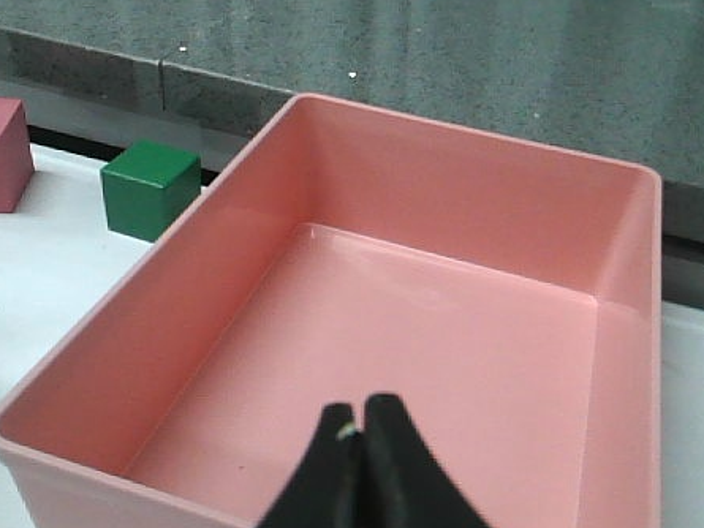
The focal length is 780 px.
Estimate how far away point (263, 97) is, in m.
0.541
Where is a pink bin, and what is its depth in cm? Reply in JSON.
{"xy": [461, 271], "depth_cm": 53.8}
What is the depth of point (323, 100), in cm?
51.1
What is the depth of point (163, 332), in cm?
38.9
